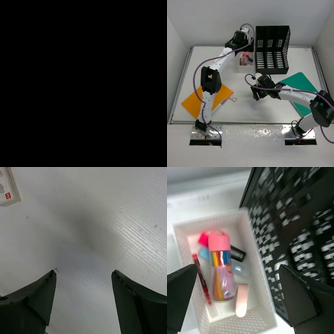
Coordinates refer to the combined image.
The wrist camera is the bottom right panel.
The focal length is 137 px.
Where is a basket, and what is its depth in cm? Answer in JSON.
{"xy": [186, 254], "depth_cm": 25.6}
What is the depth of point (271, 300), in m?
0.261
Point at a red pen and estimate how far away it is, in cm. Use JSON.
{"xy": [201, 279], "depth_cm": 29.2}
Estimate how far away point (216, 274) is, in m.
0.255
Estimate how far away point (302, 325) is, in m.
0.092
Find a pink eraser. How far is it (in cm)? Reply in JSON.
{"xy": [241, 304], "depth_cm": 26.4}
